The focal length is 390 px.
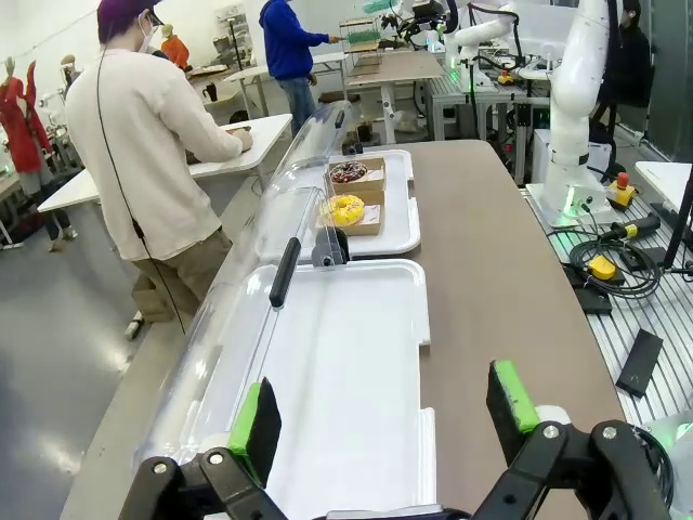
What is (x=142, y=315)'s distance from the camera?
1986mm

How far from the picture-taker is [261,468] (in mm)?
109

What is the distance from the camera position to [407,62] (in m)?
2.51

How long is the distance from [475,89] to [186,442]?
2.41 metres

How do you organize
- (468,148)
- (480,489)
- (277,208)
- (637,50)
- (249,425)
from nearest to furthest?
(249,425), (480,489), (277,208), (468,148), (637,50)

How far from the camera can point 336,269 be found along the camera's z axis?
64.6 centimetres

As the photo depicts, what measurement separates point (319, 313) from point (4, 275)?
3.94 m

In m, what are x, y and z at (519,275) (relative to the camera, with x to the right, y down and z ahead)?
(0.287, 0.017, 0.603)

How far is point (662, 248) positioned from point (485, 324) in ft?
2.19

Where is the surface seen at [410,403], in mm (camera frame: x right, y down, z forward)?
(78, 164, 443)

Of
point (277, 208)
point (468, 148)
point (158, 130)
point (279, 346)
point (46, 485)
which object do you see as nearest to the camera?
point (277, 208)

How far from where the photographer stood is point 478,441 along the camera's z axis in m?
0.40

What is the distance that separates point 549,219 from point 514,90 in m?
1.62

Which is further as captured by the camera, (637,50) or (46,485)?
(637,50)

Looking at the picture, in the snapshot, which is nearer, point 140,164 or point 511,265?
point 511,265

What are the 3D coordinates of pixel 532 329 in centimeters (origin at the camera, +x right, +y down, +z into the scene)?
(26.6, 9.2, 51.1)

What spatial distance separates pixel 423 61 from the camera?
2.51m

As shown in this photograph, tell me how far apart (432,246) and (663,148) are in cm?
364.0

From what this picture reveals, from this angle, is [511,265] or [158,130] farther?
[158,130]

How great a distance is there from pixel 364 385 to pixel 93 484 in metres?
1.49

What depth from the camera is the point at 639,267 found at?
0.74 meters

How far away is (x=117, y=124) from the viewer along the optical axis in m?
0.77

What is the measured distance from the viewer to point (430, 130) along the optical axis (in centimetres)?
267.3
